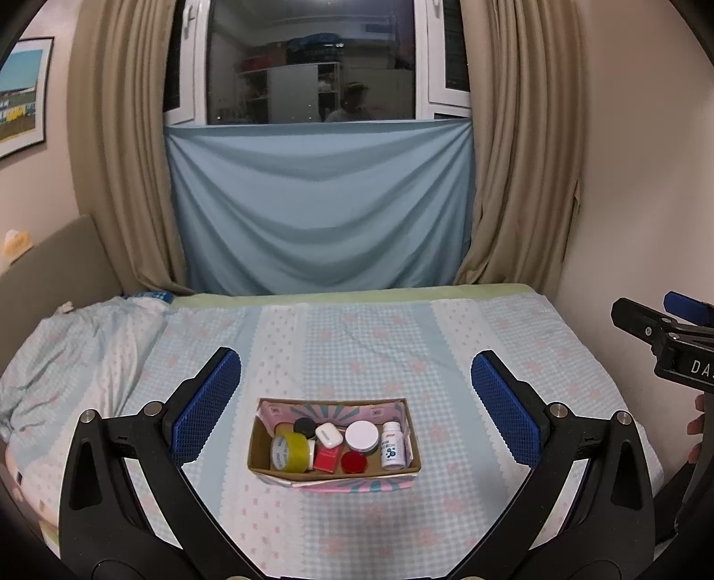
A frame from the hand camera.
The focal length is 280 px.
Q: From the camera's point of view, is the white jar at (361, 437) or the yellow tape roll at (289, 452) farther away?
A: the white jar
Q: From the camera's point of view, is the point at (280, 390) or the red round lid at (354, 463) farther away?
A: the point at (280, 390)
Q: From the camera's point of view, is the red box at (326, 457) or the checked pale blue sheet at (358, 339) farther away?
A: the checked pale blue sheet
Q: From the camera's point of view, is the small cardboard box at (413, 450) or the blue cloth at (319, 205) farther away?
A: the blue cloth
